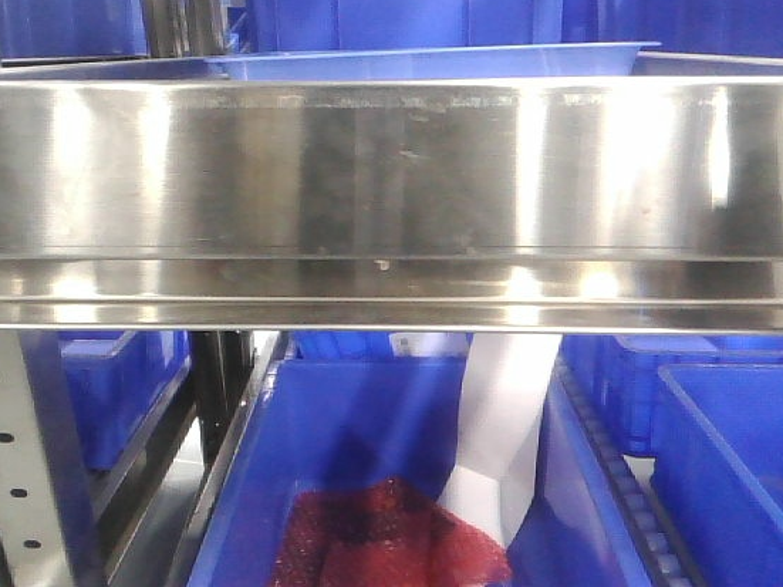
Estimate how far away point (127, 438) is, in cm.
98.2
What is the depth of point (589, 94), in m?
0.256
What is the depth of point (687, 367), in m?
0.907
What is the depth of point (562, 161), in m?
0.261
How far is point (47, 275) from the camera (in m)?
0.315
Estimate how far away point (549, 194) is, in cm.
26.4
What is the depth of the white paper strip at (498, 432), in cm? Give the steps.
Edge pixels: (456, 425), (540, 440)
Actual size ~ 10.7 cm
Size in the image = sqrt((540 - 456)**2 + (440 - 425)**2) = 85 px
Focal length ~ 700 px
Distance = focal length * actual size / size in the image = 700 * 10.7 / 85 = 88.1 cm
